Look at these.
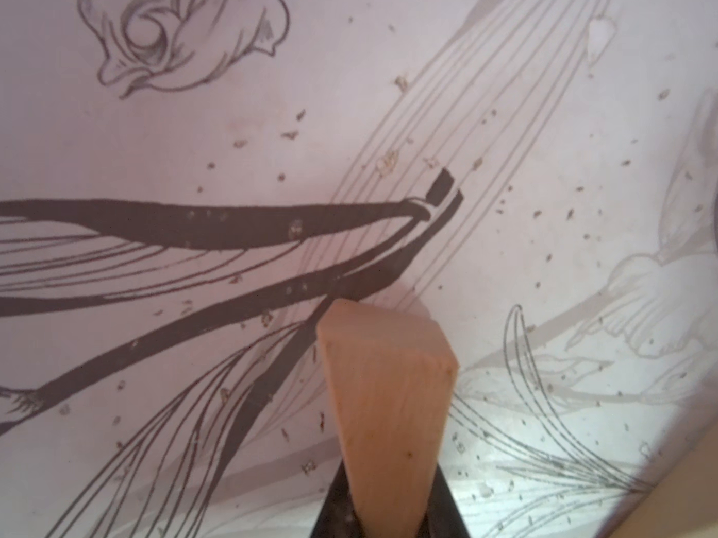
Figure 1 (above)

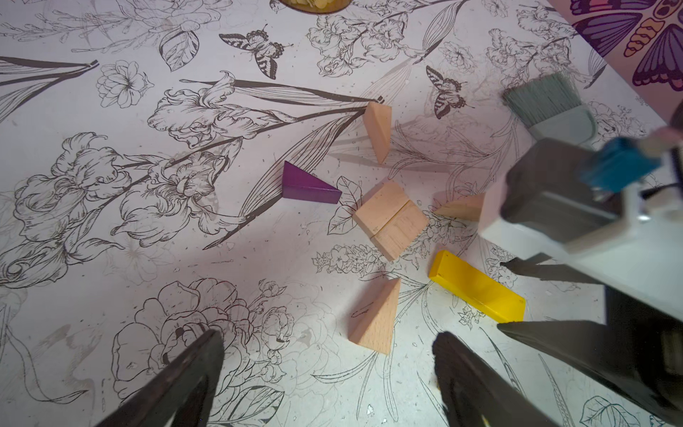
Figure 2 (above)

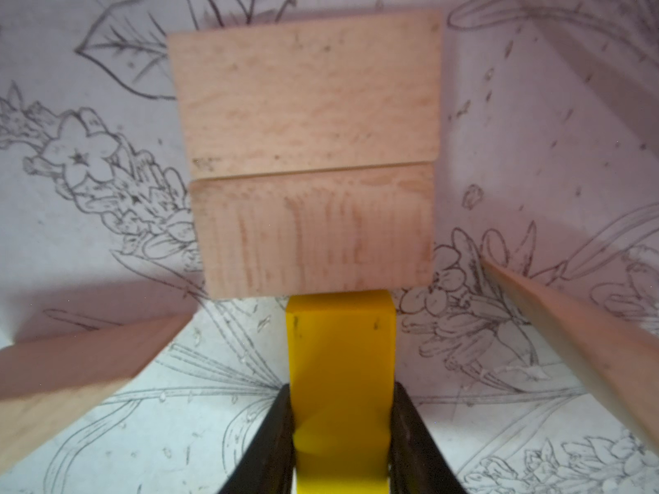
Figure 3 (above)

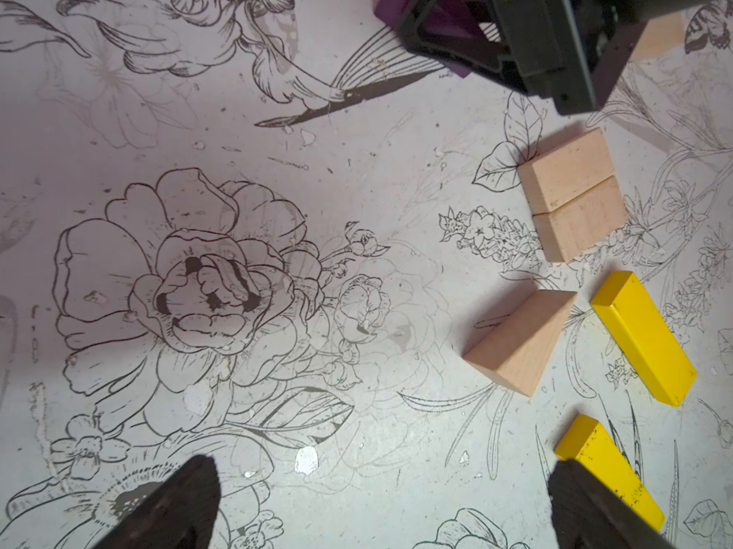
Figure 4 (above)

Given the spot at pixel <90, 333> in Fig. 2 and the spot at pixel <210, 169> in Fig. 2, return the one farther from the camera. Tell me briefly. The spot at pixel <210, 169> in Fig. 2 sits farther back.
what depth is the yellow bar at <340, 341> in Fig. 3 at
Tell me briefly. About 7.7 centimetres from the camera.
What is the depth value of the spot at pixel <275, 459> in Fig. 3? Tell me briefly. The camera is 6.9 centimetres from the spot at pixel <275, 459> in Fig. 3.
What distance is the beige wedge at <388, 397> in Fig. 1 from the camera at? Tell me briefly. Its depth is about 6.5 centimetres.
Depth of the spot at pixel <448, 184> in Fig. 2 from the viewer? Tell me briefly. Somewhere near 29.1 centimetres.
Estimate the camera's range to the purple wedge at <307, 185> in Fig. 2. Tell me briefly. It's roughly 22.8 centimetres from the lens.
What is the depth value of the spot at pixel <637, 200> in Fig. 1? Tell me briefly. It's 8.8 centimetres away.
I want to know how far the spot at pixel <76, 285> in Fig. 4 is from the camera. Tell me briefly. Around 15.8 centimetres.
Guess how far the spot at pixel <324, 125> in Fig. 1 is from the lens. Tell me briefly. Around 9.0 centimetres.
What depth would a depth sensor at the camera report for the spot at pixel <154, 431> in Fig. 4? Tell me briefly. The spot at pixel <154, 431> in Fig. 4 sits about 16.7 centimetres away.
